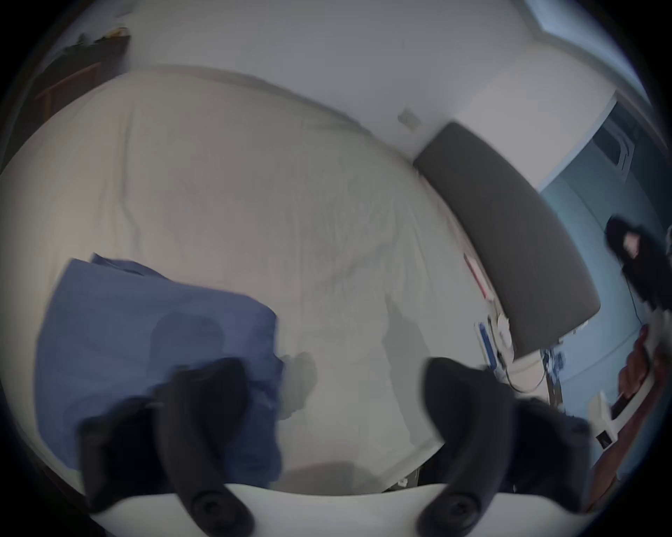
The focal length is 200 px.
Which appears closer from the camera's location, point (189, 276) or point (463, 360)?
point (189, 276)

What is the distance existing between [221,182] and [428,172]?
1.384 m

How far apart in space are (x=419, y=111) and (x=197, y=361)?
1.627 metres

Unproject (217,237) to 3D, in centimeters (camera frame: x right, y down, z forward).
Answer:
(-13.9, -3.7, 20.4)

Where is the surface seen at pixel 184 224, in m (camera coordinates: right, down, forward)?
(-0.177, -0.053, 0.186)

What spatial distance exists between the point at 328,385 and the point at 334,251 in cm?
19.0

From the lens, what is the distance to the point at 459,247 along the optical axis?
0.786 metres

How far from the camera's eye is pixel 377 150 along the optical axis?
2.968ft

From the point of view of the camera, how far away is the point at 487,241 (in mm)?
838

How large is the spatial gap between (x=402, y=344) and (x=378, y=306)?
70mm

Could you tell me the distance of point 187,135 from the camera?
0.815ft

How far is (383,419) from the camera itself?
0.193 meters

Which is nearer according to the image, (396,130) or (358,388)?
(358,388)

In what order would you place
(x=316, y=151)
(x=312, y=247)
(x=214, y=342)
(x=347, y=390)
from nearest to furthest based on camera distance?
(x=214, y=342) < (x=347, y=390) < (x=312, y=247) < (x=316, y=151)

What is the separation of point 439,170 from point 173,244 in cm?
145.9

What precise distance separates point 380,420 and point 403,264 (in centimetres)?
29.7

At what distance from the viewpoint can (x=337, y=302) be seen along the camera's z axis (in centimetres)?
25.4

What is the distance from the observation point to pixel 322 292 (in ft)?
0.823

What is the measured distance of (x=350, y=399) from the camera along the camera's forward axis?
0.190 meters

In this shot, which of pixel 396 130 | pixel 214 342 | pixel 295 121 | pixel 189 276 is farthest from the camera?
pixel 396 130

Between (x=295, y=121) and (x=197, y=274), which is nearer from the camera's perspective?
(x=197, y=274)

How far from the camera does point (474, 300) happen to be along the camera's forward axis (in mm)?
563

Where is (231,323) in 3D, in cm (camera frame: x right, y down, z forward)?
(-8.9, 4.6, 14.9)
